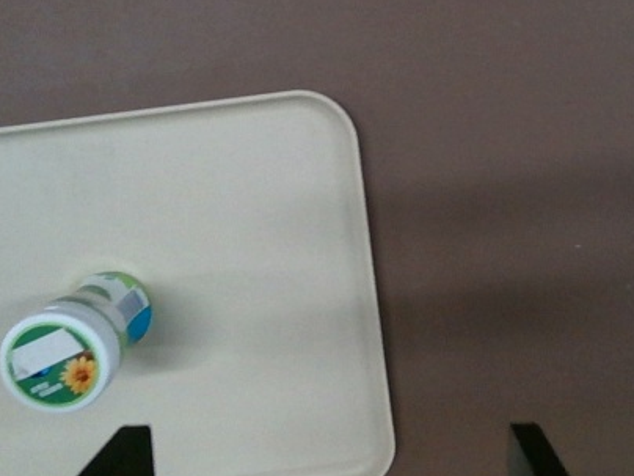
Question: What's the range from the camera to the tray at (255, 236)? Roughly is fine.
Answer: approximately 385 millimetres

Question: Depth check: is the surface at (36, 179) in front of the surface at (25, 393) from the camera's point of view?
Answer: no

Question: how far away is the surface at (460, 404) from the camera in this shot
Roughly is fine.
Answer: approximately 408 millimetres

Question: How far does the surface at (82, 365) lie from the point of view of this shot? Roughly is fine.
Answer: approximately 317 millimetres

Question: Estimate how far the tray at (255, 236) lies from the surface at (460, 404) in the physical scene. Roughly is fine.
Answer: approximately 180 millimetres

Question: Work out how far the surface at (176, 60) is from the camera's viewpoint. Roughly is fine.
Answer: approximately 364 millimetres

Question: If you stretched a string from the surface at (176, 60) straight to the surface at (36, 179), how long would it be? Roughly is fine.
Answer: approximately 112 millimetres

